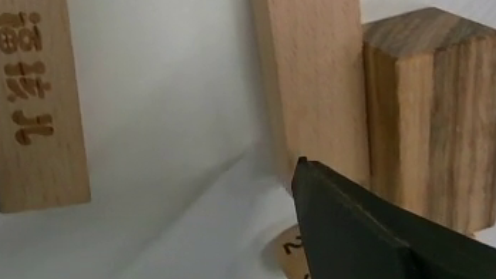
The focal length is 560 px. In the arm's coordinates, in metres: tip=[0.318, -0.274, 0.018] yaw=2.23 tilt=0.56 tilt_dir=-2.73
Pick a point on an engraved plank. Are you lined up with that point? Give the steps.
Engraved plank: at (16, 60)
Where the gripper would land: (136, 156)
Offset right in the image ≈ -0.029 m
Offset up in the image ≈ 0.034 m
Image right, in the arm's axes = (cos(yaw), sin(yaw)) = (cos(2.23), sin(2.23)) = (-0.612, 0.790)
Image up, in the arm's axes = (-sin(yaw), cos(yaw)) = (-0.790, -0.612)
Move = offset right × image right + offset up × image up = -0.029 × (-0.612, 0.790) + 0.034 × (-0.790, -0.612) = (-0.009, -0.044) m
New position = tip + move = (0.318, -0.274) + (-0.009, -0.044) = (0.309, -0.318) m
Distance to move = √((-0.009)² + (-0.044)²) = 0.045 m
Lined up (within 0.02 m)? 0.045 ≥ 0.02, so no
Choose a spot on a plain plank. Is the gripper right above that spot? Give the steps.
Plain plank: at (306, 46)
Where the gripper would land: (136, 156)
Offset right in the image ≈ 0.042 m
Offset up in the image ≈ 0.033 m
Image right, in the arm's axes = (cos(yaw), sin(yaw)) = (cos(2.23), sin(2.23)) = (-0.612, 0.790)
Image up, in the arm's axes = (-sin(yaw), cos(yaw)) = (-0.790, -0.612)
Move = offset right × image right + offset up × image up = 0.042 × (-0.612, 0.790) + 0.033 × (-0.790, -0.612) = (-0.052, 0.013) m
New position = tip + move = (0.318, -0.274) + (-0.052, 0.013) = (0.266, -0.261) m
Distance to move = √((-0.052)² + 0.013²) = 0.054 m
Lined up (within 0.02 m)? 0.054 ≥ 0.02, so no
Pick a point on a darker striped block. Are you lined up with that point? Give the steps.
Darker striped block: at (434, 117)
Where the gripper would land: (136, 156)
Offset right in the image ≈ 0.071 m
Offset up in the image ≈ 0.017 m
Image right, in the arm's axes = (cos(yaw), sin(yaw)) = (cos(2.23), sin(2.23)) = (-0.612, 0.790)
Image up, in the arm's axes = (-sin(yaw), cos(yaw)) = (-0.790, -0.612)
Move = offset right × image right + offset up × image up = 0.071 × (-0.612, 0.790) + 0.017 × (-0.790, -0.612) = (-0.057, 0.046) m
New position = tip + move = (0.318, -0.274) + (-0.057, 0.046) = (0.261, -0.228) m
Distance to move = √((-0.057)² + 0.046²) = 0.073 m
Lined up (within 0.02 m)? 0.073 ≥ 0.02, so no
